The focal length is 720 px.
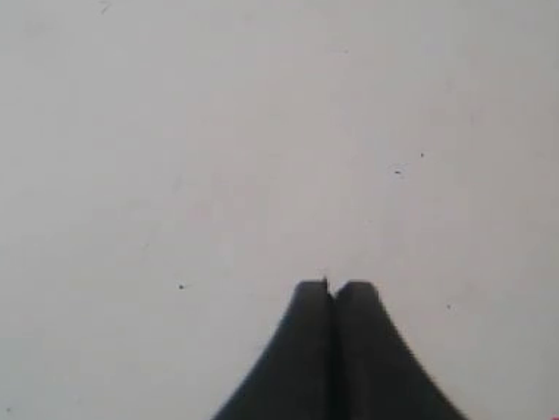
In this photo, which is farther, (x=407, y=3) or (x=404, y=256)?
(x=407, y=3)

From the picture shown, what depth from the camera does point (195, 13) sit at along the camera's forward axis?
443mm

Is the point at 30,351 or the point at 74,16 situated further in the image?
the point at 74,16

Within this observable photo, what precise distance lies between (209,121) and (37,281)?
0.111 meters

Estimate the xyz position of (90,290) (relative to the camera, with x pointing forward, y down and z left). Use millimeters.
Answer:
(304, 32, 76)

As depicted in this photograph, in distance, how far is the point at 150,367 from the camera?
27.3 centimetres

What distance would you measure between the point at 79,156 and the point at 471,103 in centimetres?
19.4

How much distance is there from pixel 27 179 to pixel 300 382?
302 mm

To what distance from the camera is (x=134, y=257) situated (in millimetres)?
311

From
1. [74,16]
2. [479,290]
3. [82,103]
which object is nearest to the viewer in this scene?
[479,290]

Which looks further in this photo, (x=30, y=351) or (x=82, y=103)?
(x=82, y=103)

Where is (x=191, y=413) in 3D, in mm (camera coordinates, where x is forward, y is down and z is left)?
(257, 69, 30)

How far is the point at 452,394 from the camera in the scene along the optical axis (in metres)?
0.243

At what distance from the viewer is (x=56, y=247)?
325 mm

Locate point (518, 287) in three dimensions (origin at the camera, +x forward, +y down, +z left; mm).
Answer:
(265, 28, -88)

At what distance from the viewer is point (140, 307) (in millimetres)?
293

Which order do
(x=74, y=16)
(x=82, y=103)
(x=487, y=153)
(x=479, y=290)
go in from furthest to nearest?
(x=74, y=16) > (x=82, y=103) > (x=487, y=153) > (x=479, y=290)

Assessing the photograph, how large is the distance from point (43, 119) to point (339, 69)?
160 millimetres

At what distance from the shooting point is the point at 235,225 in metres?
0.313

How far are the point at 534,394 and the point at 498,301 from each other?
3.7 cm

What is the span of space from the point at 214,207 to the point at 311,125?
0.214 ft

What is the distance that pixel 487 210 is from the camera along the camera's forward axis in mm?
292

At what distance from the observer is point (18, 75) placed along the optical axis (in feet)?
1.406
